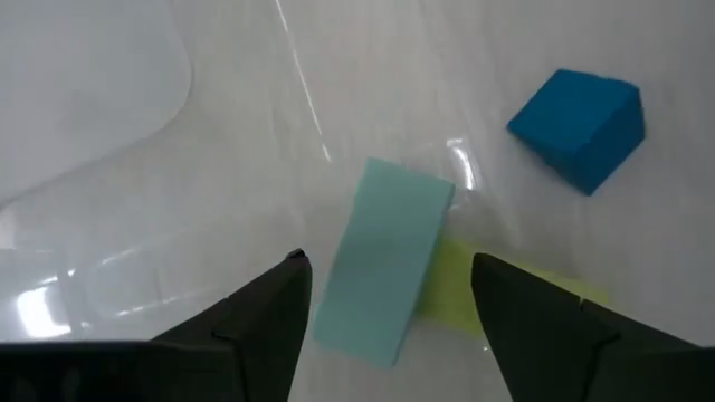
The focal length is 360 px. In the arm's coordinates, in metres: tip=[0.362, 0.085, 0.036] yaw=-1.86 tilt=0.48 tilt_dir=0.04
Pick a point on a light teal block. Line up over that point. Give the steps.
Light teal block: at (380, 274)
Going straight down, the gripper lands at: (394, 267)
Error right in the picture ≈ -0.005 m
Error up in the picture ≈ -0.002 m
Picture right, in the arm's axes = (cos(yaw), sin(yaw)) = (cos(-1.86), sin(-1.86)) = (-0.285, -0.958)
Picture up, in the arm's axes = (-sin(yaw), cos(yaw)) = (0.958, -0.285)
Move = error right · picture right + error up · picture up = -0.005 · (-0.285, -0.958) + (-0.002) · (0.958, -0.285) = (0.000, 0.005) m
Target = tip + move = (0.362, 0.085) + (0.000, 0.005) = (0.362, 0.090) m
Length of the move = √(0.000² + 0.005²) = 0.005 m
Lined up to begin with (within 0.02 m)? 0.005 < 0.02, so yes
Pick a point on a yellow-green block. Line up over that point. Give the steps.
Yellow-green block: at (451, 289)
Going straight down, the gripper lands at: (394, 267)
Error right in the picture ≈ 0.018 m
Error up in the picture ≈ -0.009 m
Picture right, in the arm's axes = (cos(yaw), sin(yaw)) = (cos(-1.86), sin(-1.86)) = (-0.285, -0.958)
Picture up, in the arm's axes = (-sin(yaw), cos(yaw)) = (0.958, -0.285)
Move = error right · picture right + error up · picture up = 0.018 · (-0.285, -0.958) + (-0.009) · (0.958, -0.285) = (-0.014, -0.015) m
Target = tip + move = (0.362, 0.085) + (-0.014, -0.015) = (0.348, 0.070) m
Length of the move = √((-0.014)² + (-0.015)²) = 0.021 m
Lined up to begin with (within 0.02 m)? 0.021 ≥ 0.02, so no
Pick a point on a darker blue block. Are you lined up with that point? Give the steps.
Darker blue block: at (579, 125)
Going straight down, the gripper lands at: (394, 267)
Error right in the picture ≈ 0.060 m
Error up in the picture ≈ 0.045 m
Picture right, in the arm's axes = (cos(yaw), sin(yaw)) = (cos(-1.86), sin(-1.86)) = (-0.285, -0.958)
Picture up, in the arm's axes = (-sin(yaw), cos(yaw)) = (0.958, -0.285)
Move = error right · picture right + error up · picture up = 0.060 · (-0.285, -0.958) + 0.045 · (0.958, -0.285) = (0.026, -0.070) m
Target = tip + move = (0.362, 0.085) + (0.026, -0.070) = (0.388, 0.015) m
Length of the move = √(0.026² + (-0.070)²) = 0.075 m
Lined up (within 0.02 m)? 0.075 ≥ 0.02, so no
